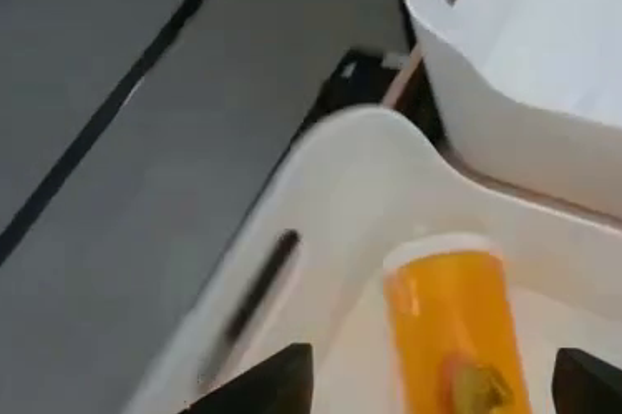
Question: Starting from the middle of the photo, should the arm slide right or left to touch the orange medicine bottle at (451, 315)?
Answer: right

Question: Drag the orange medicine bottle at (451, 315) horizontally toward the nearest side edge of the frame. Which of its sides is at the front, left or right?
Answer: right

